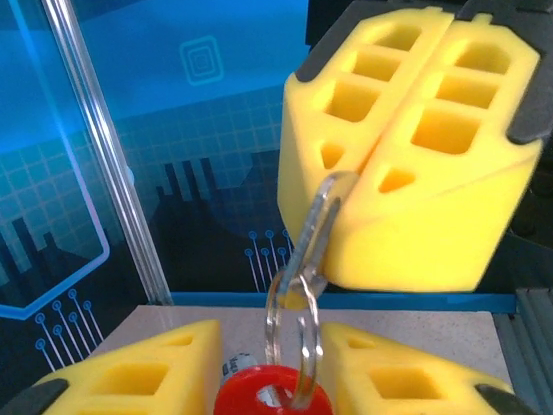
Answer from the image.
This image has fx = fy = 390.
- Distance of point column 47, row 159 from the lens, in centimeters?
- ~68.5 centimeters.
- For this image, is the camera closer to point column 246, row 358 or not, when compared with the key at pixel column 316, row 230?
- No.
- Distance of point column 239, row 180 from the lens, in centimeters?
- ~75.0 centimeters.
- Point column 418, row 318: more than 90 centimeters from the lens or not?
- No.
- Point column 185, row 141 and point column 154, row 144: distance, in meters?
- ~0.073 meters.
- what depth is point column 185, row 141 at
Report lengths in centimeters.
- ~75.3 centimeters.
